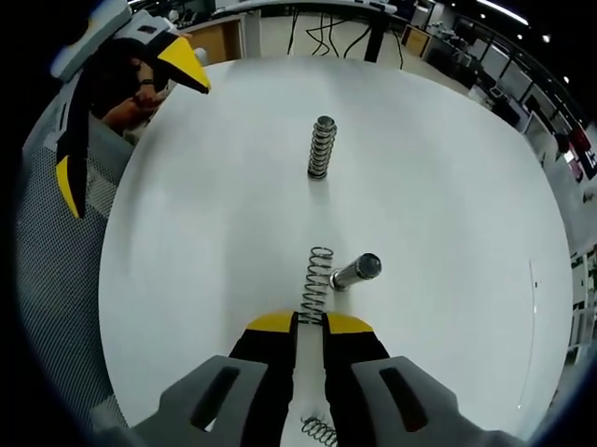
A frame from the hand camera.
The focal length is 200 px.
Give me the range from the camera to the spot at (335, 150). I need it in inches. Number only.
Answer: 7.0
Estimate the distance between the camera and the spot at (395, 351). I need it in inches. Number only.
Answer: 4.5
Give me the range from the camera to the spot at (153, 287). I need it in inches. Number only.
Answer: 4.7
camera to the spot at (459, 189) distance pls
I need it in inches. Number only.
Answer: 7.0
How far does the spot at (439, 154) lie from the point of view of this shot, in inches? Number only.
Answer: 7.7
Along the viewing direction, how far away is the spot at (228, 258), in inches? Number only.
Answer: 5.3
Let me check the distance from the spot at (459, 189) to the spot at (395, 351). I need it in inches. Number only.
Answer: 7.4
